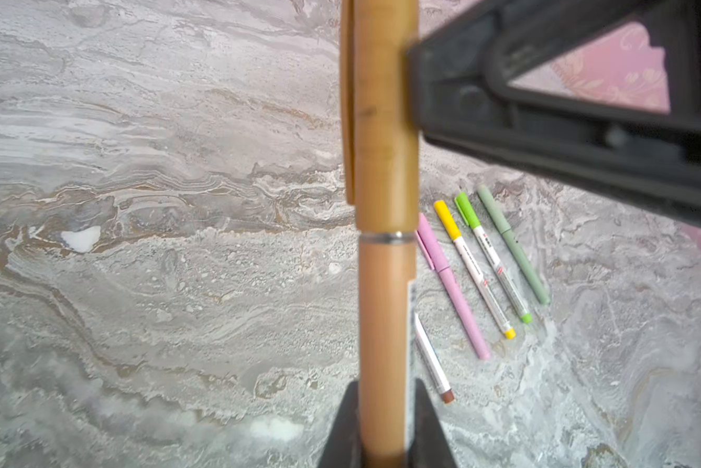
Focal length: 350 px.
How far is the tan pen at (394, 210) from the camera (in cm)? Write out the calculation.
Actual size ≈ 1.2 cm
Edges: (355, 210), (417, 210)
Size in the image = 417 − 355 = 62 px
Distance from the camera = focal length × actual size ÷ size in the image = 350 × 1.2 ÷ 62 = 6.8 cm
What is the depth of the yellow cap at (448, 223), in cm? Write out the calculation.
Actual size ≈ 4.2 cm
Edges: (437, 201), (456, 238)
Size in the image = √((456 − 437)² + (238 − 201)²) = 42 px
Distance from the camera = focal length × actual size ÷ size in the image = 350 × 4.2 ÷ 42 = 35.0 cm
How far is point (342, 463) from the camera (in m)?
0.066
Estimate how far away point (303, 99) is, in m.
0.390
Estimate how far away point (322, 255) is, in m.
0.306
